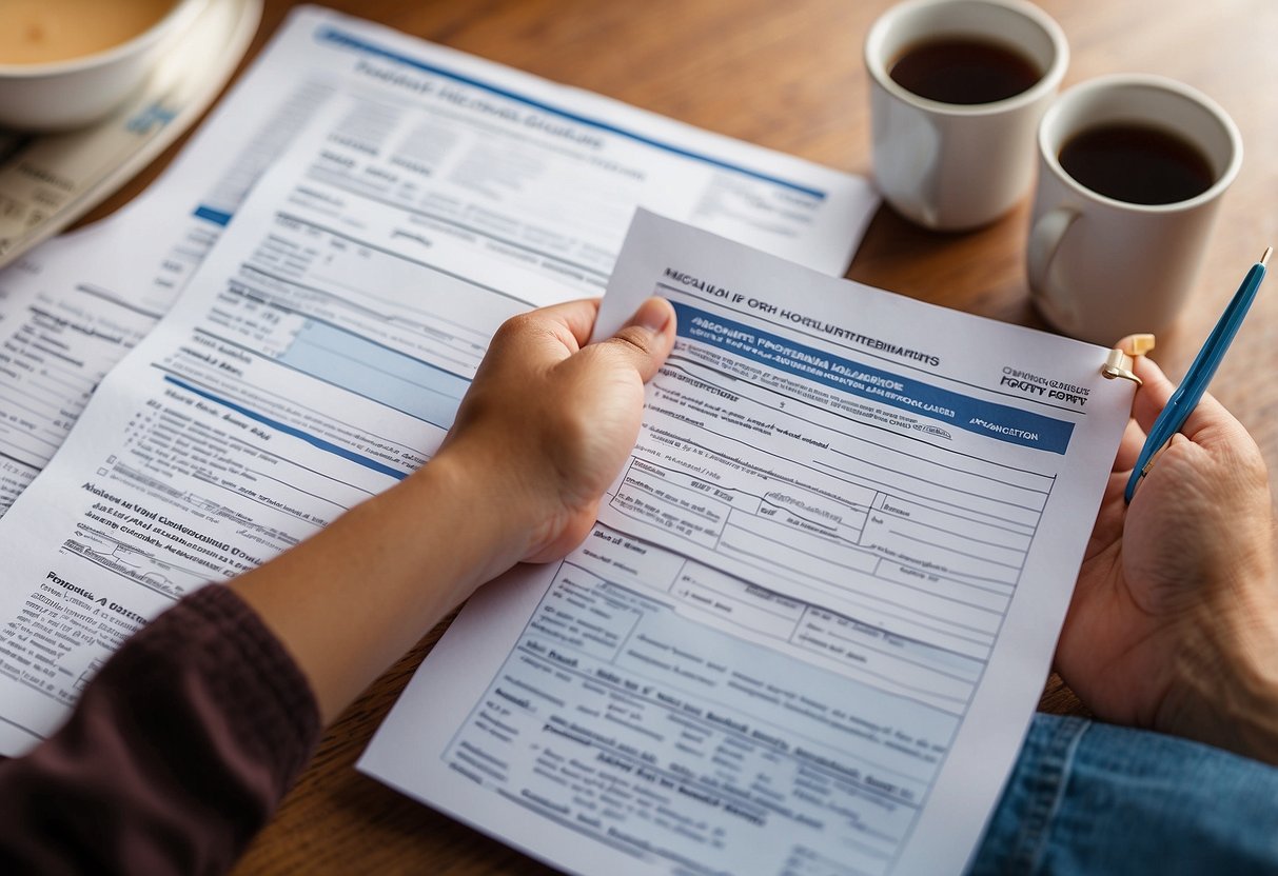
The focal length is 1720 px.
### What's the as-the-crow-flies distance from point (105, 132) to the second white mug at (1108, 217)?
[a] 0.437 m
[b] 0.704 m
a

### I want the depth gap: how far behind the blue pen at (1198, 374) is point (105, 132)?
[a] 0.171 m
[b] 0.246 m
a

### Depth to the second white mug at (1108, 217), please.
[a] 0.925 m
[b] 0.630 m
b

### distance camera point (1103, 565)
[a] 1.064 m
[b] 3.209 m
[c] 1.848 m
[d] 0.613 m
d

